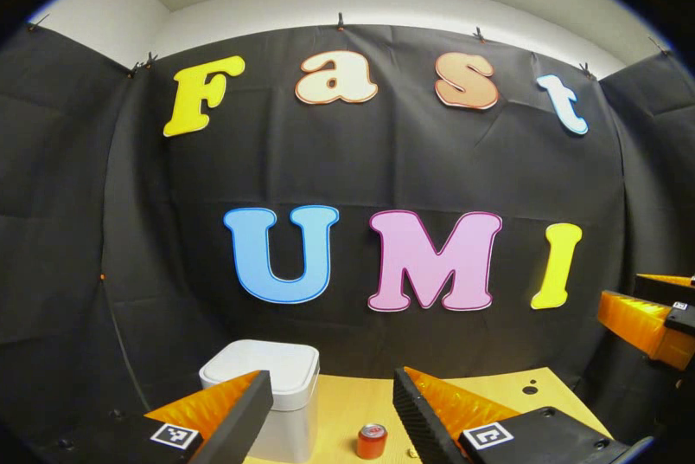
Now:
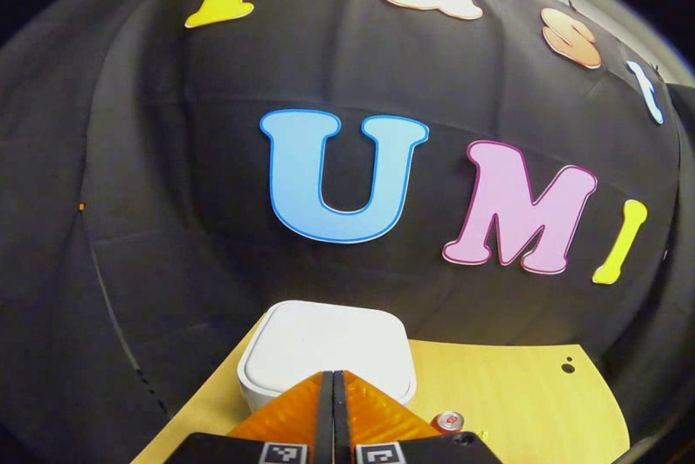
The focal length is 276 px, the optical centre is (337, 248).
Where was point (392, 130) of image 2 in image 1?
[312, 217]
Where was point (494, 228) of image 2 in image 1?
[407, 279]
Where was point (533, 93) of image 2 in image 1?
[424, 159]
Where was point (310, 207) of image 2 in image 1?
[265, 279]
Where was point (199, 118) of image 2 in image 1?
[183, 214]
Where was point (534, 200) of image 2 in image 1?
[438, 251]
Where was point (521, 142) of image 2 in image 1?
[416, 205]
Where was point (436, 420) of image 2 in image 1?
[361, 431]
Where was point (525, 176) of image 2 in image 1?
[424, 233]
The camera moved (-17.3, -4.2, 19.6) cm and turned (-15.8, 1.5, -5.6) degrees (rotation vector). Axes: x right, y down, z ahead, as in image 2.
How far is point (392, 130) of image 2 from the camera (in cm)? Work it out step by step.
Same point in image 1: (312, 217)
Lens distortion: too large to triangulate
Estimated depth ≈ 48.0 cm
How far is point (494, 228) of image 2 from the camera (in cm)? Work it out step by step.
Same point in image 1: (407, 279)
Lens distortion: too large to triangulate
Estimated depth ≈ 53.8 cm
